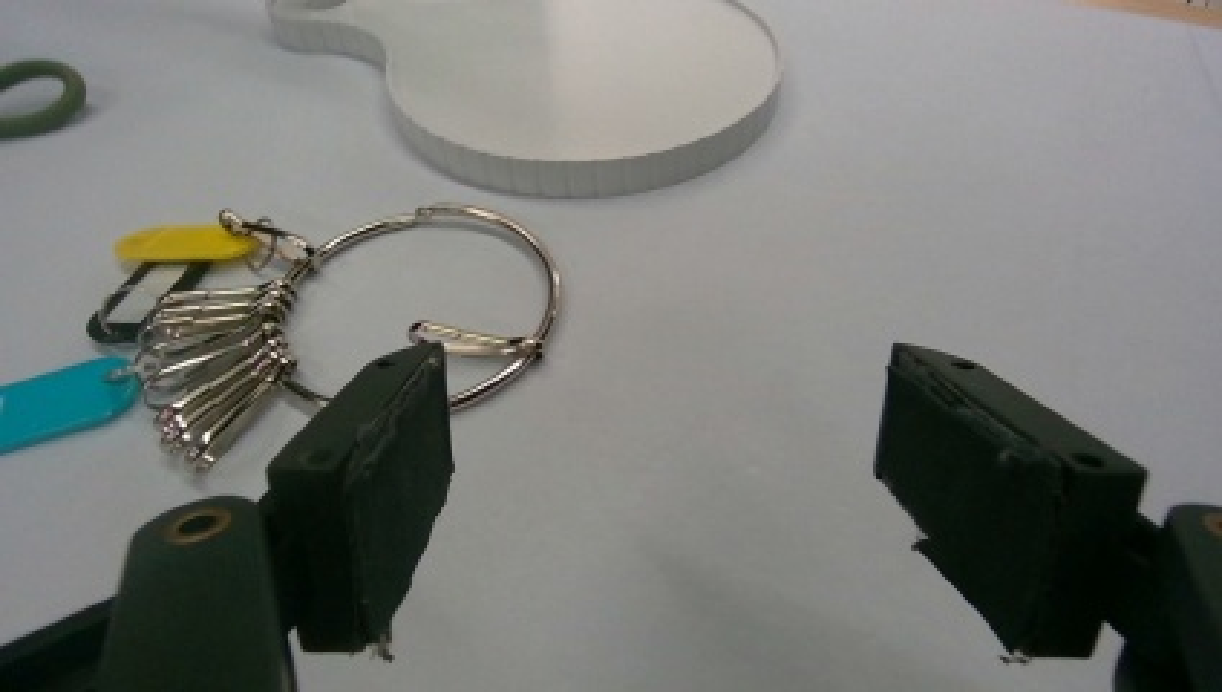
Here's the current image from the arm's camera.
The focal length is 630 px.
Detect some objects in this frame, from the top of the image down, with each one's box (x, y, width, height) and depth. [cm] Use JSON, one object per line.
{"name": "white paddle-shaped board", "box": [268, 0, 513, 196], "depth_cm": 25.1}
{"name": "metal key ring", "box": [133, 202, 429, 268], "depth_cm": 17.6}
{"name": "yellow key tag", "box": [115, 225, 144, 37], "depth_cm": 21.0}
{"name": "teal key tag", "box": [0, 358, 141, 95], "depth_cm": 17.2}

